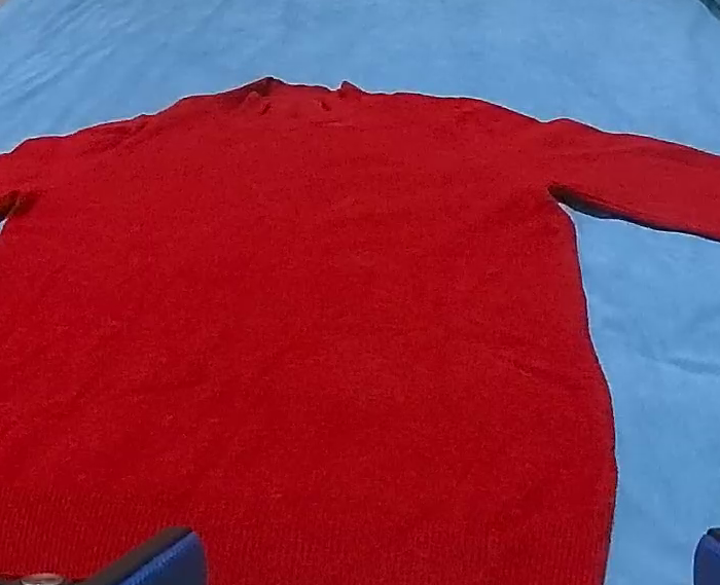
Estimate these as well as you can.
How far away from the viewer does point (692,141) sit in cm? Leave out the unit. 72.6
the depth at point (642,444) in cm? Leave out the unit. 40.9
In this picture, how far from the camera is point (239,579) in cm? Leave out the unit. 35.0
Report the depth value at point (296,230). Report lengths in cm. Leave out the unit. 59.8
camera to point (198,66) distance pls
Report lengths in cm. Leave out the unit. 92.8
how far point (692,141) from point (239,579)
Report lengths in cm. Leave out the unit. 62.4
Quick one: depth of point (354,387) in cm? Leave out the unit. 45.2
